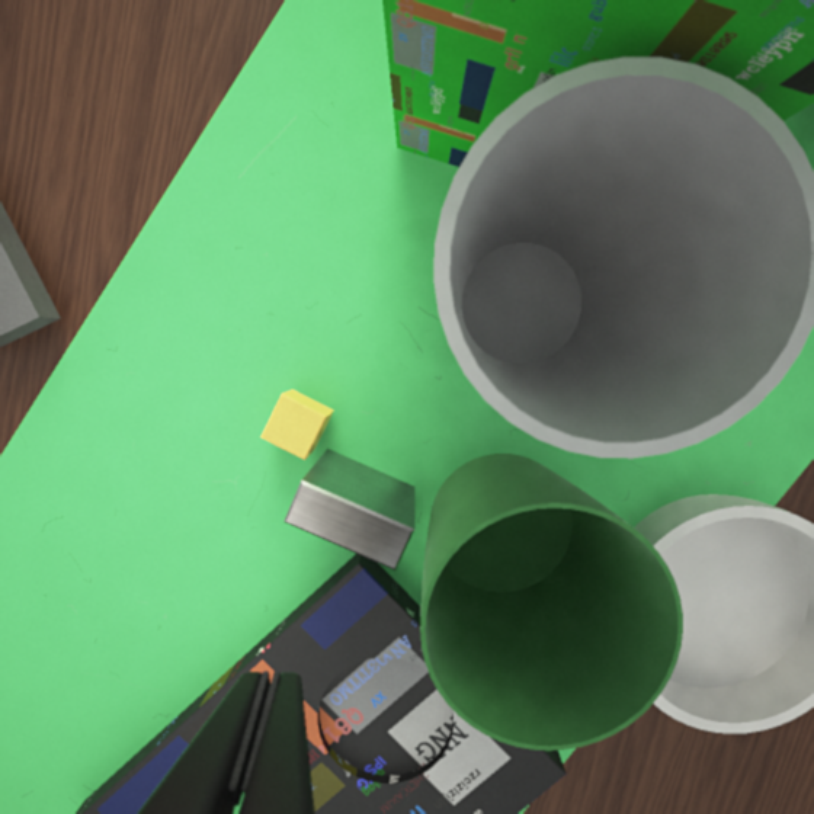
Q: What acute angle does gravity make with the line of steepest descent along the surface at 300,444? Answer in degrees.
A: 89
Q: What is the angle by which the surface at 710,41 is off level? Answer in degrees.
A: 90
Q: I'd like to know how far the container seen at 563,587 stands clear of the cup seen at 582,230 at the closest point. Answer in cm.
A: 2.0
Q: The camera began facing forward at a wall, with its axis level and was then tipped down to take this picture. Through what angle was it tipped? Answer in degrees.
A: 83
